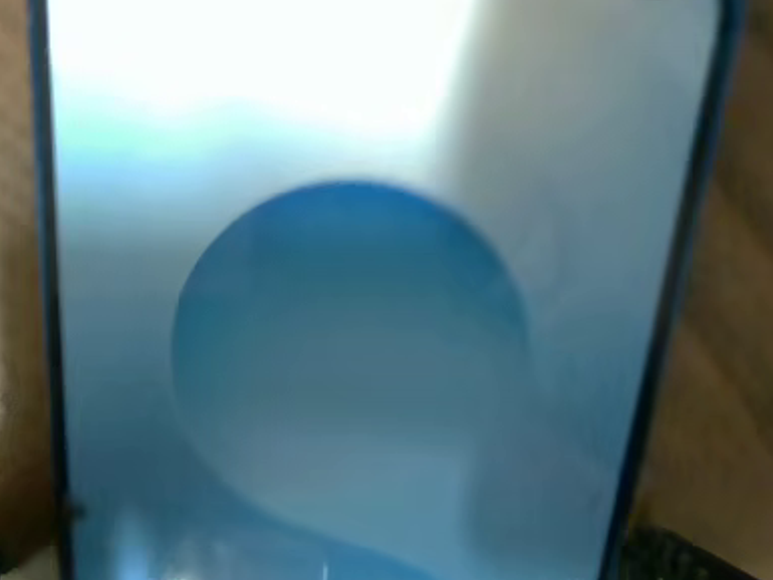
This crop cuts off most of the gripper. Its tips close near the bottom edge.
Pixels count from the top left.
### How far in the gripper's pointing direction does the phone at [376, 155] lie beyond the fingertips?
11mm

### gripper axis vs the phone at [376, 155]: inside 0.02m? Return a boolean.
false

